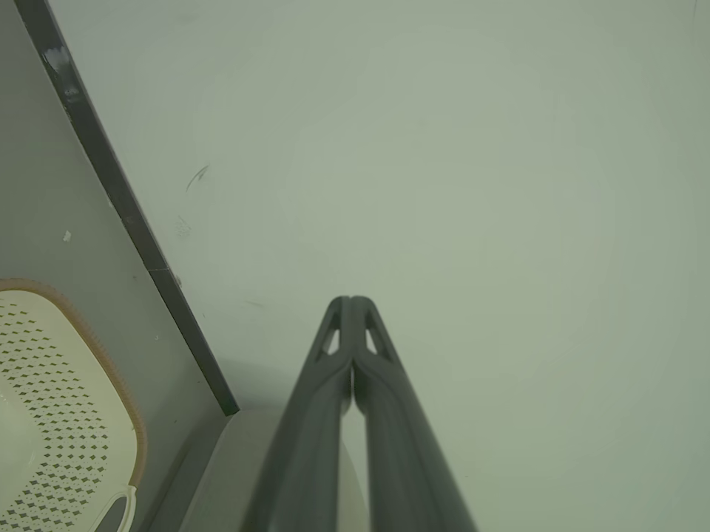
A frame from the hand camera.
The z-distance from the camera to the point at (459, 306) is 614 millimeters.
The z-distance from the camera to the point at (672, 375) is 632 millimeters.
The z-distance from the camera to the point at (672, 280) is 537 millimeters.
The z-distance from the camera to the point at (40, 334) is 359 millimeters.
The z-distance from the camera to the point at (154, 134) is 511 millimeters.
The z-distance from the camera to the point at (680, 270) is 527 millimeters.
